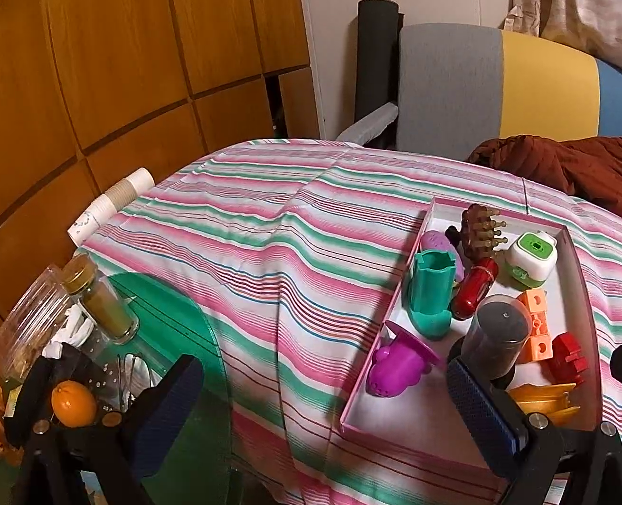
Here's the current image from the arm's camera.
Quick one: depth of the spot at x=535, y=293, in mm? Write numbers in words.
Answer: One hundred eighty-five millimetres
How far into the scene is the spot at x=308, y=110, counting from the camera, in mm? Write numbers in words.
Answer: One thousand three hundred fifty millimetres
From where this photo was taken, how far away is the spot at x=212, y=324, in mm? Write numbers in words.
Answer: Two hundred seventy-one millimetres
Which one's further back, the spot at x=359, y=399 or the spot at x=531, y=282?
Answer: The spot at x=531, y=282
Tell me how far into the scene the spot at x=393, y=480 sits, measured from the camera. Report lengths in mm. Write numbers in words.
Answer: One hundred forty-one millimetres
